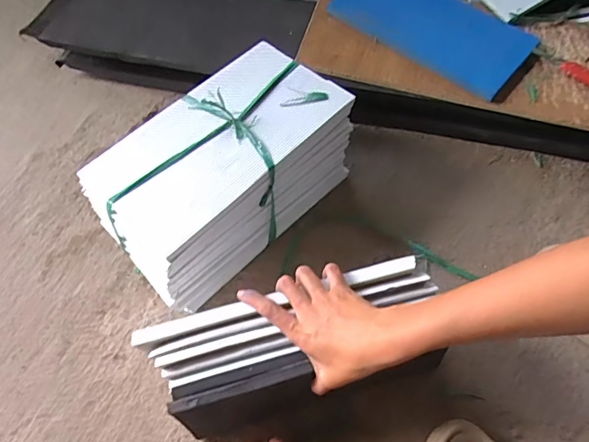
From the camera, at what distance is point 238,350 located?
1.459 ft

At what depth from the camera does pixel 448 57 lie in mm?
782

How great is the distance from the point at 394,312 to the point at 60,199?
0.502 m

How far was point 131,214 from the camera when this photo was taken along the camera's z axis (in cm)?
48.5

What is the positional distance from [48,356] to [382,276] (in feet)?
1.337

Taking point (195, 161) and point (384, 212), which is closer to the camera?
point (195, 161)

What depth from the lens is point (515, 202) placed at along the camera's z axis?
0.653 metres

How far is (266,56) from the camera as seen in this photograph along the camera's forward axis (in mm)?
584

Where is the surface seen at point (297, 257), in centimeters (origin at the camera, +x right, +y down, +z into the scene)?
(0.4, 4.8, 61.7)

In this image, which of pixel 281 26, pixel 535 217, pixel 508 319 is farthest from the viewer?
pixel 281 26

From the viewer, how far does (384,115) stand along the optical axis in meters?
0.692

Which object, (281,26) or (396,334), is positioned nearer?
(396,334)

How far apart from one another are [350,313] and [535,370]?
28.1 centimetres

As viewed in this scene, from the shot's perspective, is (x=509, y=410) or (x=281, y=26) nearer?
(x=509, y=410)

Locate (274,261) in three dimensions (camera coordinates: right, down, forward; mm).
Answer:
(-26, 53, 610)

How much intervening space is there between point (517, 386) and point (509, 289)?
0.875 ft

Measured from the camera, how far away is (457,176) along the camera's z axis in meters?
0.671

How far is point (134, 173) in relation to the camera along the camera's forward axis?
0.515 m

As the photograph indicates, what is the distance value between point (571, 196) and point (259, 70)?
1.544 ft

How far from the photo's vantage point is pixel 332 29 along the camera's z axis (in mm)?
696

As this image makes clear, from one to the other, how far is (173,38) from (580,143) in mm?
599

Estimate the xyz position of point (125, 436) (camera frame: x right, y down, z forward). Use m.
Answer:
(-0.187, 0.239, 0.515)

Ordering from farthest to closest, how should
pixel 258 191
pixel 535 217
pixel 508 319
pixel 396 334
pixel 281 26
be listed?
pixel 281 26 → pixel 535 217 → pixel 258 191 → pixel 396 334 → pixel 508 319
